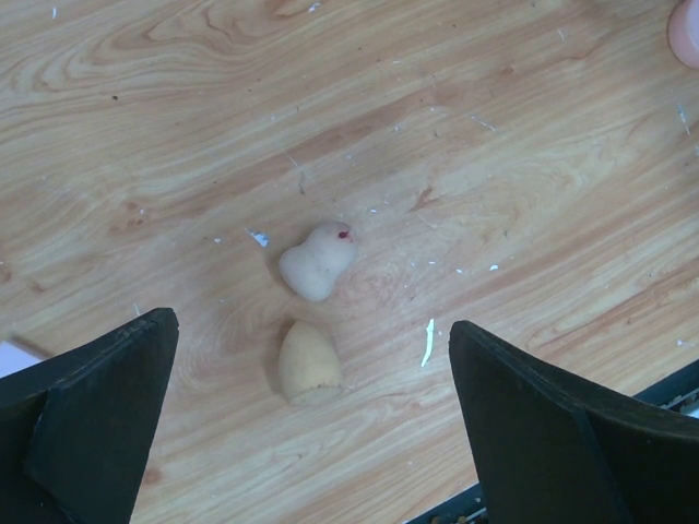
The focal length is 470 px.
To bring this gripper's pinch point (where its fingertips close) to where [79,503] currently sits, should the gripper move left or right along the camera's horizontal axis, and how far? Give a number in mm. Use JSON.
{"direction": "left", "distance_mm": 40}

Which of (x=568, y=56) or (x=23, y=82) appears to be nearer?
(x=23, y=82)

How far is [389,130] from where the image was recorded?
1.074 ft

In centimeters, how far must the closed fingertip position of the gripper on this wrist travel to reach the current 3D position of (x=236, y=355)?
17.6

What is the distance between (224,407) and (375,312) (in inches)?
4.70

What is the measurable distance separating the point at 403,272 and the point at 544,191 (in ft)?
0.396

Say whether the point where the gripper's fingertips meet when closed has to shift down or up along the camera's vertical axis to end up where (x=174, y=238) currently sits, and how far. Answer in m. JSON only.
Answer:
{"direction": "up", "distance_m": 0.035}

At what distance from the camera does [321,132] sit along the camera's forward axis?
0.317 m

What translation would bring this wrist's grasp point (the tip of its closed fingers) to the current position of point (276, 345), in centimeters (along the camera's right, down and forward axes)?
(-3.7, 3.6, 16.4)

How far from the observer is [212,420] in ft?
0.999

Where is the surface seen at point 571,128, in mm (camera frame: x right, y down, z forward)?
(161, -97, 356)

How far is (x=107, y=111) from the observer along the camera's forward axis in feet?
0.946

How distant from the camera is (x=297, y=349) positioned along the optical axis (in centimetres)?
28.7

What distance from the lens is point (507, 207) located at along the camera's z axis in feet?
1.135

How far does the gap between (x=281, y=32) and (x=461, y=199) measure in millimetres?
167

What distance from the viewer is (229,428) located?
0.307 meters

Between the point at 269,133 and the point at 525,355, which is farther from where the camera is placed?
the point at 269,133

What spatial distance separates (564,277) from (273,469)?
0.814ft

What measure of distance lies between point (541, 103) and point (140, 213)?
0.290 meters

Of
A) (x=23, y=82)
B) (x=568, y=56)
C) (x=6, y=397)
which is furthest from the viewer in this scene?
(x=568, y=56)

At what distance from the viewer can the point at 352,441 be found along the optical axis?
325 millimetres

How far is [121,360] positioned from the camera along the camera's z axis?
104 millimetres

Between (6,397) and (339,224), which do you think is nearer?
(6,397)

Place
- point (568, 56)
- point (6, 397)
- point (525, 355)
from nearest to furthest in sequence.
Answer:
point (6, 397) < point (525, 355) < point (568, 56)

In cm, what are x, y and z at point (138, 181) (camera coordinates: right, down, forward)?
(-13.6, -5.1, 29.3)

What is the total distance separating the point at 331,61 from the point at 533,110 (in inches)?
5.90

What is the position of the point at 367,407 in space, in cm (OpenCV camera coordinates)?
(1.2, 10.1, 32.6)
